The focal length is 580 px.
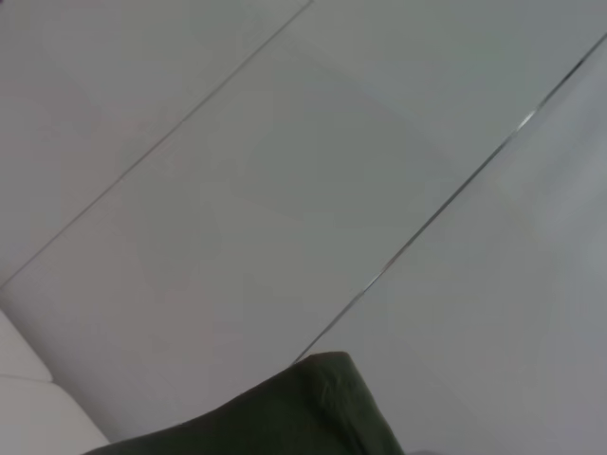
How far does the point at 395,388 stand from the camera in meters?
0.78

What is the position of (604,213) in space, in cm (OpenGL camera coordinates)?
(43.2, 2.5, -82.0)

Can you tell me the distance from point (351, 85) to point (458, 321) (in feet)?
1.31

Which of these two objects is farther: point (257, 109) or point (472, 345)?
point (257, 109)

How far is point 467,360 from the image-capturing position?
2.570 feet

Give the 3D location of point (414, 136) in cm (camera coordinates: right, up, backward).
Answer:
(17.9, 14.5, -88.1)

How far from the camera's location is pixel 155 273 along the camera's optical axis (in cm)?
86.0

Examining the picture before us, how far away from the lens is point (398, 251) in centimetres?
83.2

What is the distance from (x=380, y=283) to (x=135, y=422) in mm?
390

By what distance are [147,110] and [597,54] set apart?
705mm

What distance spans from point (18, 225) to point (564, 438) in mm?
834

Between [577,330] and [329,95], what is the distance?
0.49m

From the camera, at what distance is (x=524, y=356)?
0.78 metres

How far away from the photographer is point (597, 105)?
0.86m

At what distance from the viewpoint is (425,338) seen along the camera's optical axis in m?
0.80

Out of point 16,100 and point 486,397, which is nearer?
point 486,397

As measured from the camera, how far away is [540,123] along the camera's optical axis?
86.7 cm

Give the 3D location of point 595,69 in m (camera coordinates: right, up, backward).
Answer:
(0.449, 0.245, -0.881)

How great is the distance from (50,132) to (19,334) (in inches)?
12.71

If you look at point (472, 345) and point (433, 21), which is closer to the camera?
point (472, 345)

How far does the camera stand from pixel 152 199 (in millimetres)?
894
